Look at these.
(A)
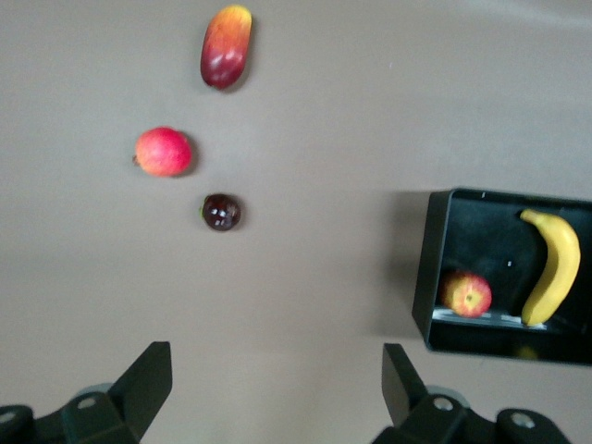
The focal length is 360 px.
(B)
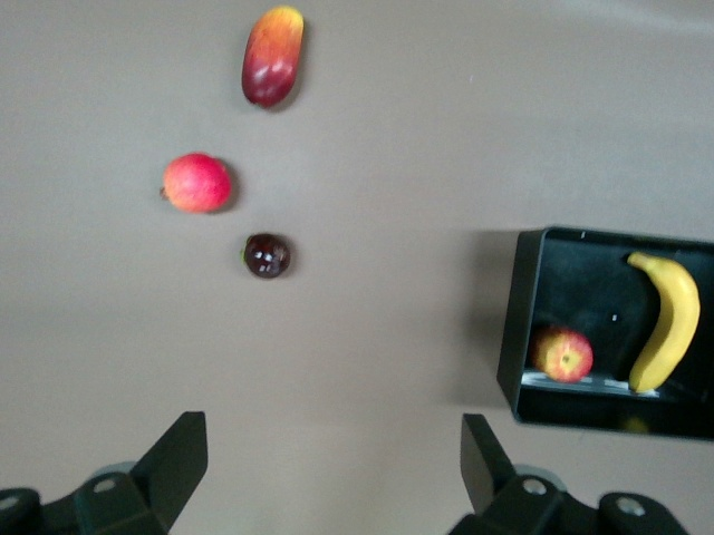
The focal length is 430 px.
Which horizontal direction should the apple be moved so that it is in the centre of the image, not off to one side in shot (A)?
Left.
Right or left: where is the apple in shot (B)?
Right.
